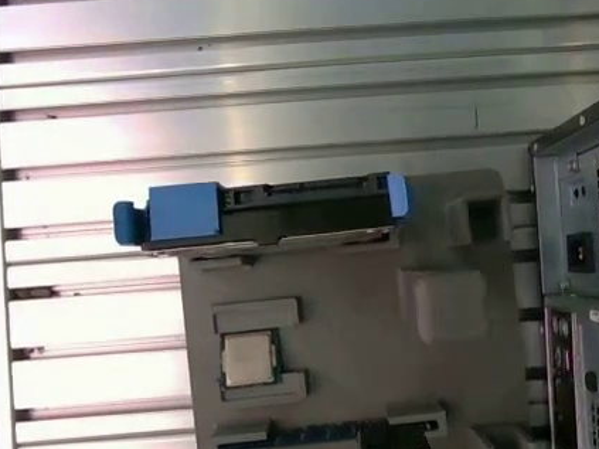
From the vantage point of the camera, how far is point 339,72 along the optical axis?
38.4cm

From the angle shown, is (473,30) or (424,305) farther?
(473,30)

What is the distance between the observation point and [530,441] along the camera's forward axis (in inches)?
12.84

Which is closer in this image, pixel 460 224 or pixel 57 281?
pixel 460 224

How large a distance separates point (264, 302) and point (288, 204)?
14.8cm

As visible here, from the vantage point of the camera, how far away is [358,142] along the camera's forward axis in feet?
1.246

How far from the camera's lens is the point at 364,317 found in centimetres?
36.4

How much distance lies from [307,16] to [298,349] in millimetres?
224

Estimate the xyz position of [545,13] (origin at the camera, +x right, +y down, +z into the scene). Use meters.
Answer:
(0.170, -0.146, 0.375)

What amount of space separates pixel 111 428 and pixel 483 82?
34.1cm

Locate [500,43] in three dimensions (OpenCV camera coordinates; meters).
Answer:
(0.138, -0.125, 0.377)

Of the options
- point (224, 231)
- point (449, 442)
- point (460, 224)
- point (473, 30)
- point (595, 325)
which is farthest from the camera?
point (473, 30)

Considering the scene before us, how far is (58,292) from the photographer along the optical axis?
39.1cm

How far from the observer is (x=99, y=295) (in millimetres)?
386

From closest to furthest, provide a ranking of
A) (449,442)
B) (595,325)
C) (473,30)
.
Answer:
(595,325)
(449,442)
(473,30)

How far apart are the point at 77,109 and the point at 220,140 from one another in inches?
3.95

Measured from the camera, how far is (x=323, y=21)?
38.6 centimetres

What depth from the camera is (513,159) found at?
371 millimetres

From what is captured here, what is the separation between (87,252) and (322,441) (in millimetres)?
198

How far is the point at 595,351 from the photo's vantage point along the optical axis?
28.1cm

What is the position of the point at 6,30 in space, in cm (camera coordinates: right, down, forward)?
(-19.9, -13.2, 40.2)

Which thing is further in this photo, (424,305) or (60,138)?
(60,138)
